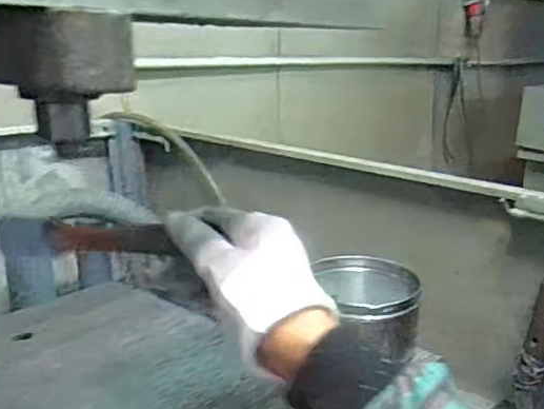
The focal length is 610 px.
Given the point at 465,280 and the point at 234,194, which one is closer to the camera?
the point at 465,280

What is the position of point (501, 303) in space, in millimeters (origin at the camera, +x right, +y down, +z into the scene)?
(275, 117, 689)

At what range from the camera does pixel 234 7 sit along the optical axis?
0.869 feet

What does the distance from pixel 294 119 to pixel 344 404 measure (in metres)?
1.97

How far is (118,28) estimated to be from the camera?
0.712ft

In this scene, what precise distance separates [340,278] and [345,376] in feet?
1.32

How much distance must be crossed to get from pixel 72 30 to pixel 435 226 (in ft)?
2.06

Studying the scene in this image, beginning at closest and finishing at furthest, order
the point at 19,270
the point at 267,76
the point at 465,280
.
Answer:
the point at 465,280, the point at 19,270, the point at 267,76

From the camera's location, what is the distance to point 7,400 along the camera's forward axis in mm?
482

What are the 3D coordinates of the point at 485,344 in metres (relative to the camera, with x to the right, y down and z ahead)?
(0.259, 0.169, 0.697)

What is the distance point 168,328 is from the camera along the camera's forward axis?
1.947 feet

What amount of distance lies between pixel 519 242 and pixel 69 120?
57.5cm

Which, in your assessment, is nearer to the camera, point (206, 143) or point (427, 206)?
point (427, 206)

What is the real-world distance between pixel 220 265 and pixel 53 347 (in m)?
0.30

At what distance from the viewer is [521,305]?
0.67 meters

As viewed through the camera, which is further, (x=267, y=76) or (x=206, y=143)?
(x=267, y=76)

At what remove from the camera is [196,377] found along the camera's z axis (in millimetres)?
493

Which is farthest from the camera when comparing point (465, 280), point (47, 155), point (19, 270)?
point (47, 155)

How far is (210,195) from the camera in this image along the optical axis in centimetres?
100.9

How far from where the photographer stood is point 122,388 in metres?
0.49

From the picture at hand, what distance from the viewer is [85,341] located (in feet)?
1.89

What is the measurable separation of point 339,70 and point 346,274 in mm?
1542

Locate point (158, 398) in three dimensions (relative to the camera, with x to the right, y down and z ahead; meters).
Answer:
(-0.084, 0.147, 0.467)
